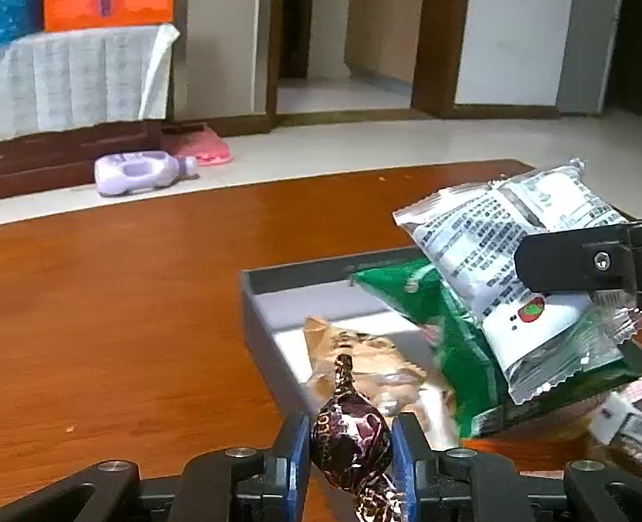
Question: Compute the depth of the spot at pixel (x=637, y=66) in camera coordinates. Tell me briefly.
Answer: Looks like 407 centimeters.

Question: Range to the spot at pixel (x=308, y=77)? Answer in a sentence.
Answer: That's 384 centimeters.

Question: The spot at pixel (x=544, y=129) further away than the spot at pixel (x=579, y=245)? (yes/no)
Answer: Yes

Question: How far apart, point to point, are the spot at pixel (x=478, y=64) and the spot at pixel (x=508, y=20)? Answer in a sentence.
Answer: That's roughly 32 centimeters.

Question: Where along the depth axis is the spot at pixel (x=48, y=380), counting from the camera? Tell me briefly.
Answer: Somewhere near 30 centimeters.

